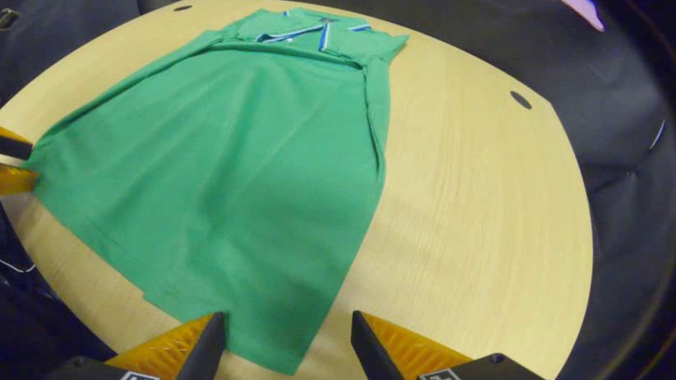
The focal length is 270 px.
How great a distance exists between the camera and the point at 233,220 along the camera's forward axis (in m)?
0.170

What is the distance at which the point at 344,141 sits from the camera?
23.3 cm

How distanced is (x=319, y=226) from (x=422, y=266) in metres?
0.083

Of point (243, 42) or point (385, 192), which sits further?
point (243, 42)

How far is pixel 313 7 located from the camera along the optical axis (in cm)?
50.5

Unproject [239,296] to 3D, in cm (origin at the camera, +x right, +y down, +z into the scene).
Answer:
(-5.8, 7.5, 14.2)

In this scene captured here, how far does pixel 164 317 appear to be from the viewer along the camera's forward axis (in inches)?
4.85

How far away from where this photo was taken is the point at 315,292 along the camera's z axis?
15.5cm

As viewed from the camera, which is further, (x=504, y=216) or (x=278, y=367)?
(x=504, y=216)

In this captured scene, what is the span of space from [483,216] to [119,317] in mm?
309

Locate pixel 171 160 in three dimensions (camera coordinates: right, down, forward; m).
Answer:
(-0.136, -0.030, 0.186)

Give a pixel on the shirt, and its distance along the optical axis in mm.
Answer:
[233,173], 191 mm

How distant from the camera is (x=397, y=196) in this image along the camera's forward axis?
212 millimetres

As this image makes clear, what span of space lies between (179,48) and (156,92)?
123mm

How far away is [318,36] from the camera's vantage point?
36.4cm

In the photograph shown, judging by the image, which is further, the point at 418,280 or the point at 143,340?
the point at 418,280

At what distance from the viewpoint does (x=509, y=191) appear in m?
0.249

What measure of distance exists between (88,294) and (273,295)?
0.143 meters
